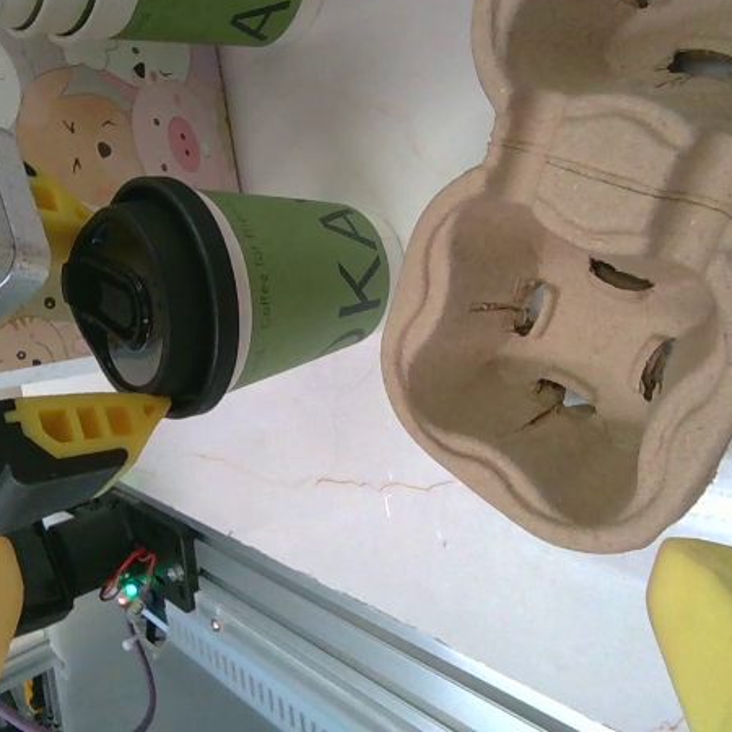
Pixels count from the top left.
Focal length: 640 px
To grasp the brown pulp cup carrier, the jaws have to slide right.
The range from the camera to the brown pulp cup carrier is 21.8 centimeters.
